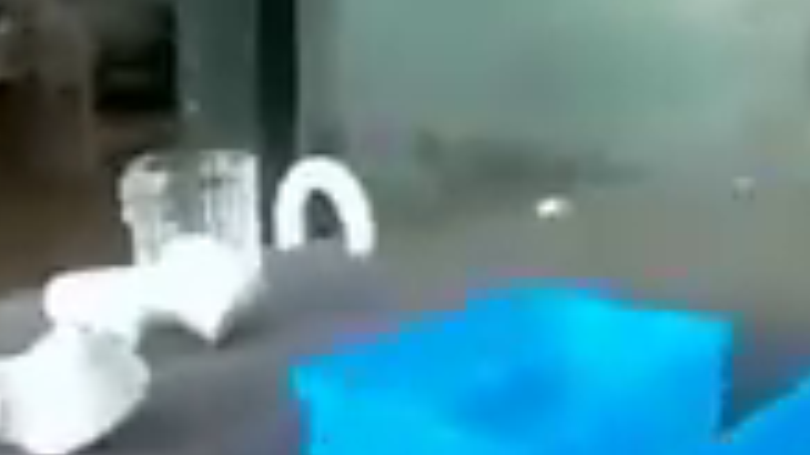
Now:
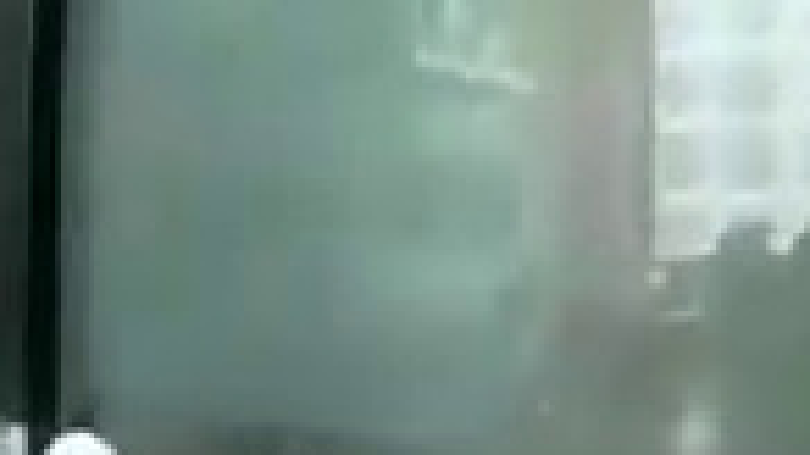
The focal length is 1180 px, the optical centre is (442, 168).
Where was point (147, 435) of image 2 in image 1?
[390, 156]
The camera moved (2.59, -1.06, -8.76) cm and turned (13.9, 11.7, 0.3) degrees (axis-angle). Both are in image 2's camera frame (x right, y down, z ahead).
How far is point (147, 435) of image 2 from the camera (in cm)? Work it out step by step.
Same point in image 1: (390, 156)
Lens distortion: too large to triangulate
Depth by eye ≈ 93.0 cm
